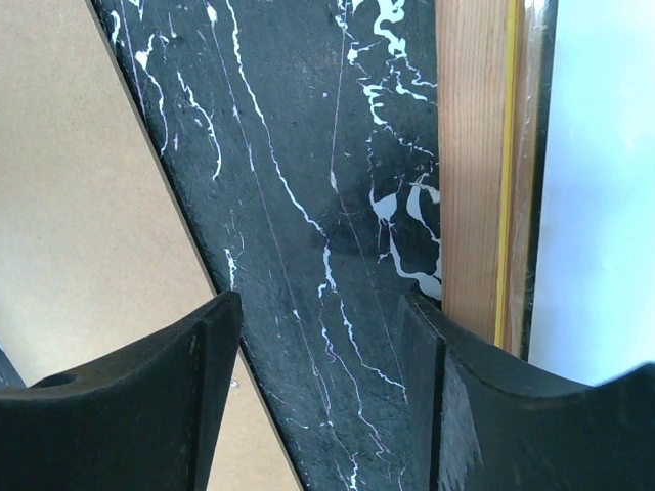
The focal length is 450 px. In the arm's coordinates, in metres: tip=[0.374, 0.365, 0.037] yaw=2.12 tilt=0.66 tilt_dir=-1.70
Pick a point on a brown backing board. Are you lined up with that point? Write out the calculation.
Brown backing board: at (40, 199)
Spot straight below the gripper: (342, 280)
Offset right in the picture ~ -0.182 m
Offset up in the picture ~ 0.000 m
Picture right, in the arm's axes = (cos(yaw), sin(yaw)) = (cos(2.12), sin(2.12)) = (-0.522, 0.853)
Picture up, in the arm's axes = (-sin(yaw), cos(yaw)) = (-0.853, -0.522)
Move = offset right * picture right + offset up * picture up = -0.182 * (-0.522, 0.853) + 0.000 * (-0.853, -0.522) = (0.095, -0.155) m
Target = tip + move = (0.374, 0.365) + (0.095, -0.155) = (0.469, 0.210) m
Distance to move = sqrt(0.095**2 + (-0.155)**2) = 0.182 m
Lined up (within 0.02 m)? 0.182 >= 0.02, so no
